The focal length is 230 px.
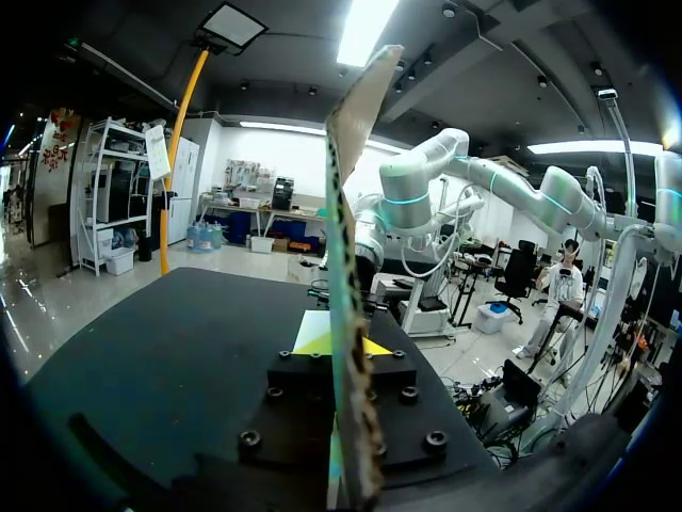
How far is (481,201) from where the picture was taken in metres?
1.25

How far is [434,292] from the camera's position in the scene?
1976mm

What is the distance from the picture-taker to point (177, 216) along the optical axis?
323.2cm

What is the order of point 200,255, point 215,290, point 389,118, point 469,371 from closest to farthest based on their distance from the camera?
point 215,290
point 469,371
point 200,255
point 389,118

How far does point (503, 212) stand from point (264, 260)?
18.113 feet

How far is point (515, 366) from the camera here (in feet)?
2.23

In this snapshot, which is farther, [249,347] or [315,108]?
[315,108]

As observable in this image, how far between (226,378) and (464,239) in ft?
6.07

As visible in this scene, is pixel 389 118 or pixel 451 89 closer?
pixel 451 89

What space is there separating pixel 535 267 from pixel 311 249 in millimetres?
3943

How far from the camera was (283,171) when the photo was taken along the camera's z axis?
170.86 inches

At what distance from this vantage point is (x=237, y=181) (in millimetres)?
4251

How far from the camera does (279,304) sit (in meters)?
0.53

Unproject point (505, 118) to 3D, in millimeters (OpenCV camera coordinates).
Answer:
(2927, -2359, 2725)

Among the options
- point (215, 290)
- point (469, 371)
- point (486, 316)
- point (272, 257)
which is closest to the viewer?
point (215, 290)

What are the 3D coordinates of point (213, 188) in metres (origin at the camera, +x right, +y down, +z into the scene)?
(-2.751, -1.321, 4.109)

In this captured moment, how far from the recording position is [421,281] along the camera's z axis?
4.884ft

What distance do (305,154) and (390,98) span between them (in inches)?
81.17

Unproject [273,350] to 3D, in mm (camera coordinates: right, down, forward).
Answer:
(-121, 175, 352)

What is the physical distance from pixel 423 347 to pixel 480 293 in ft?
7.91

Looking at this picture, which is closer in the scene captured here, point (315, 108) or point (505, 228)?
point (315, 108)

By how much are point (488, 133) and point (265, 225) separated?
16.652ft

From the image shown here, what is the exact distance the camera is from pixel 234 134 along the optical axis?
412.1cm
